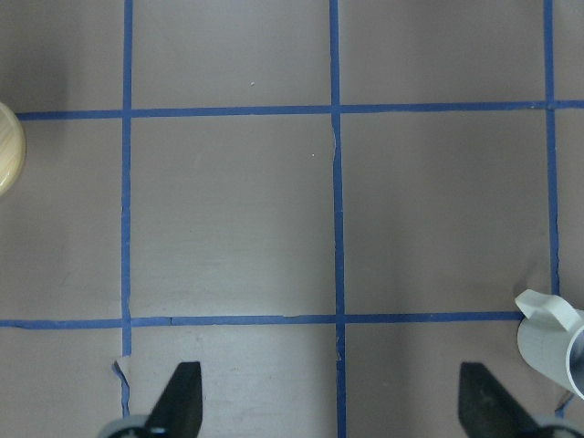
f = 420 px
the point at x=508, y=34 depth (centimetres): 48.2
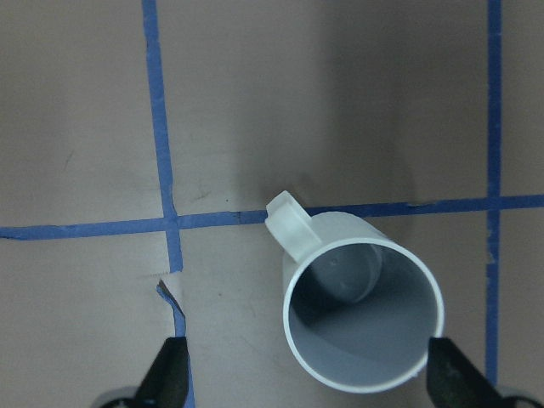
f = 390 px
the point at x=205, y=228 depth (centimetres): 29.3
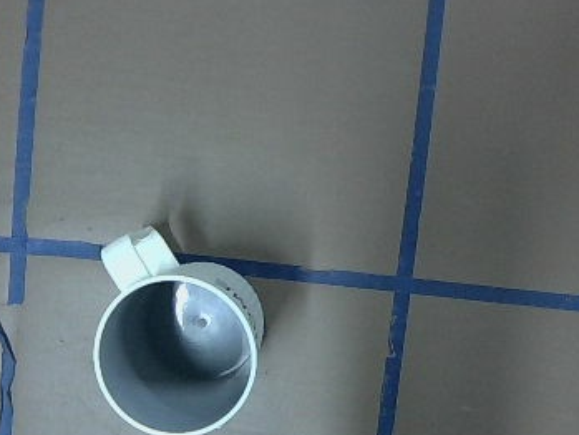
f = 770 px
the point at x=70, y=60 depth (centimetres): 47.3
